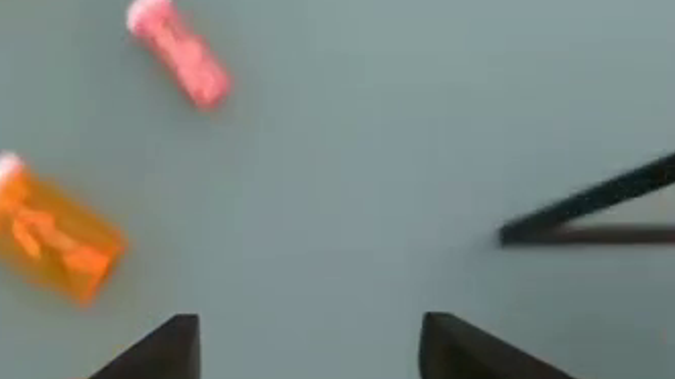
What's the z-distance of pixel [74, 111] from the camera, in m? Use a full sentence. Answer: From the lens, pixel [74, 111] is about 0.330 meters away.
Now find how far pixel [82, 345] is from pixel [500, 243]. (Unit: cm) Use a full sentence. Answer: The 3D distance between pixel [500, 243] and pixel [82, 345] comes to 22.2 centimeters.
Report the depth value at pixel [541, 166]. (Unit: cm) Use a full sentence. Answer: Pixel [541, 166] appears at a camera distance of 38.3 centimeters.
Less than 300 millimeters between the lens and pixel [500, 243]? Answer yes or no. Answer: No.
